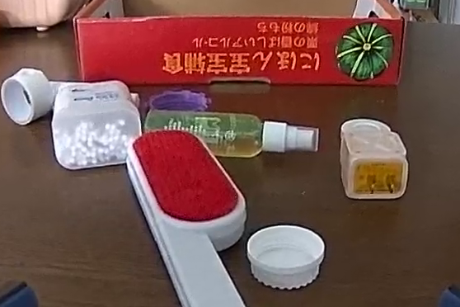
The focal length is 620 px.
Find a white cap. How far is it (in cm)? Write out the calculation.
Location: (285, 257)
Edges: (247, 257), (324, 257)
Size in the image = 324 − 247 = 77 px
Physical size ≈ 4.1 cm
Distance from the camera = focal length × physical size ÷ size in the image = 620 × 4.1 ÷ 77 = 33.0 cm
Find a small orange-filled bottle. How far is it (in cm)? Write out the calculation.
Location: (373, 161)
Edges: (340, 159), (407, 159)
Size in the image = 407 − 340 = 67 px
Physical size ≈ 4.5 cm
Distance from the camera = focal length × physical size ÷ size in the image = 620 × 4.5 ÷ 67 = 41.6 cm
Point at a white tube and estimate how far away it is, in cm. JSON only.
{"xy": [25, 95], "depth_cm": 52.9}
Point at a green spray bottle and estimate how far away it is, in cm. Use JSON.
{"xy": [230, 131], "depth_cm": 45.0}
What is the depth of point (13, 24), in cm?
82.8
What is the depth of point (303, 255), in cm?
32.1
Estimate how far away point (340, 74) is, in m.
0.61
